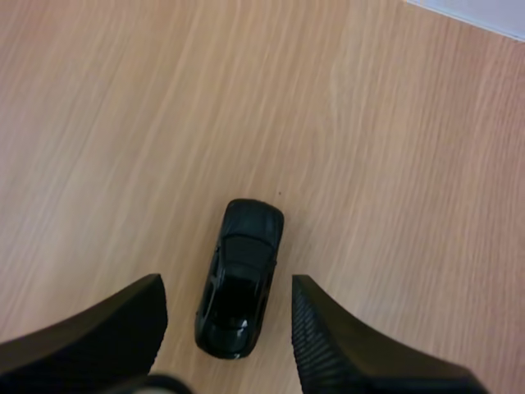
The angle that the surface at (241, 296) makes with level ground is 22°.
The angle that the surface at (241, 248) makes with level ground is 26°.
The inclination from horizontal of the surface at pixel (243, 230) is 9°.
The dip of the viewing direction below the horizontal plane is 81°.
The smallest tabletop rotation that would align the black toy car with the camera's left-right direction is 76°.
